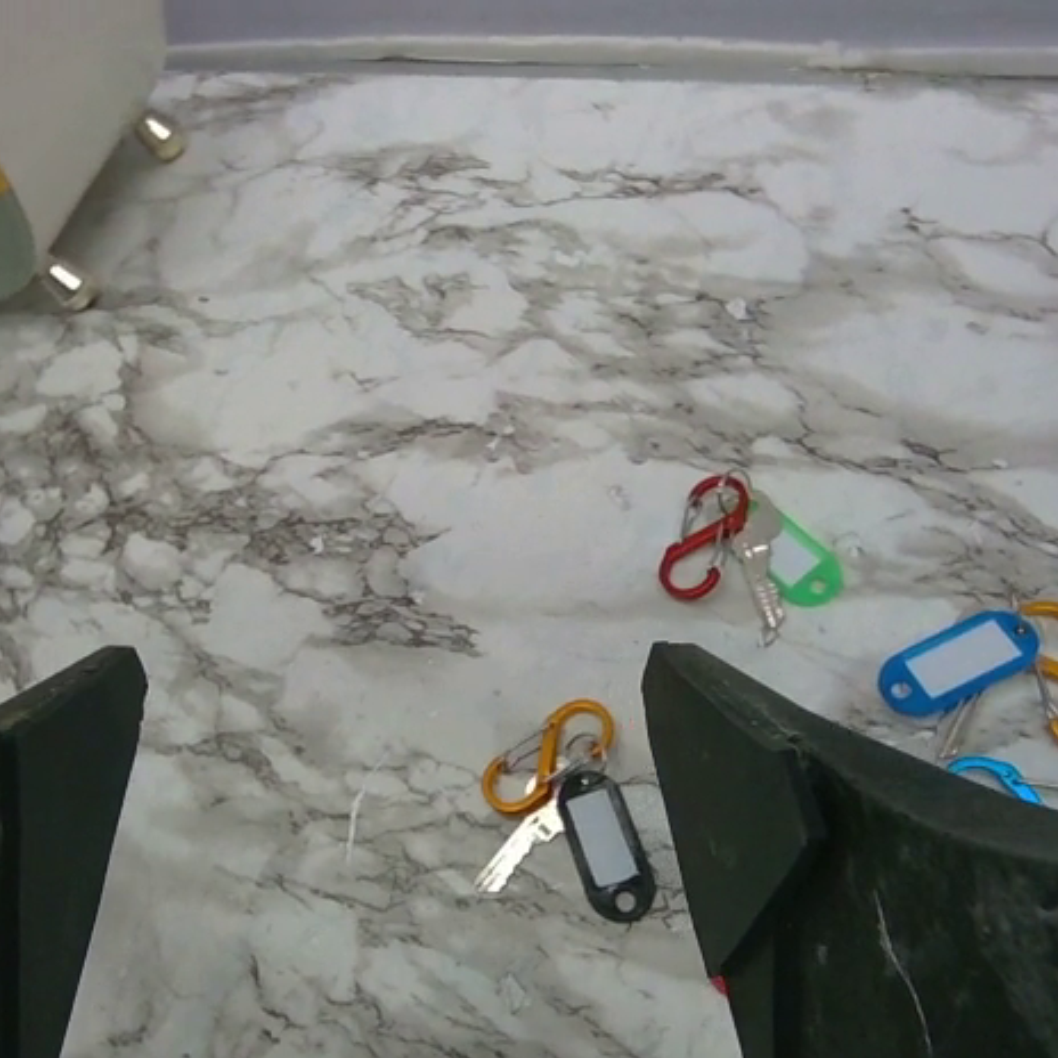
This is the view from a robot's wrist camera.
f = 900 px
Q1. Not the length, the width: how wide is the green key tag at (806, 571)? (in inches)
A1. 1.1 in.

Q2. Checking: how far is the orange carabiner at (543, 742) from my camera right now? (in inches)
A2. 12.3 in.

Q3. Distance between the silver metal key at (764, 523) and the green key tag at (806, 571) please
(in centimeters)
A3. 2.3 cm.

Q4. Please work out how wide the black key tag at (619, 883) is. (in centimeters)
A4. 2.1 cm.

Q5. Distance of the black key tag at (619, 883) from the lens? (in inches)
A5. 11.2 in.

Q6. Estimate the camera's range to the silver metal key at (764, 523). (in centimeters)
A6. 32.5 cm.

